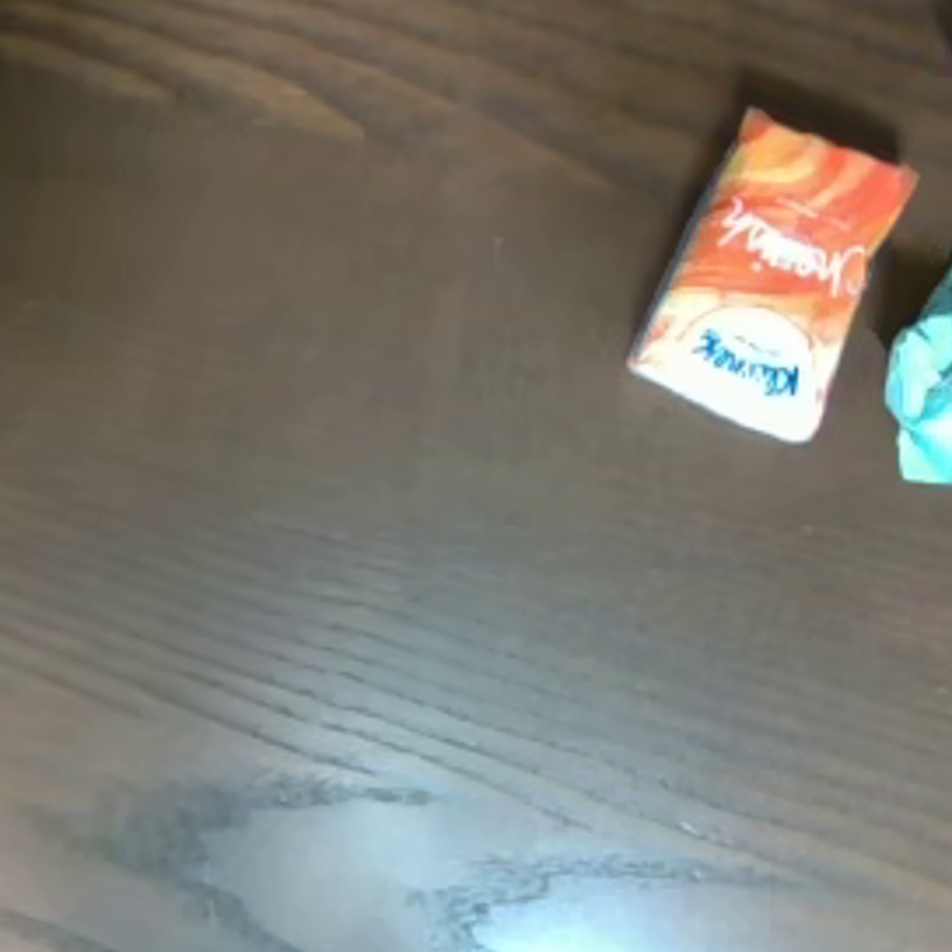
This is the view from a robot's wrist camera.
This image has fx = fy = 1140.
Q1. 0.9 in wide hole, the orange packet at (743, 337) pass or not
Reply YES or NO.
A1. NO.

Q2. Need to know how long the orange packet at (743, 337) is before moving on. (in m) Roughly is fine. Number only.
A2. 0.07

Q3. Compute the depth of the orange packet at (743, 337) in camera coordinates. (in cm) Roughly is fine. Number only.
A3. 29

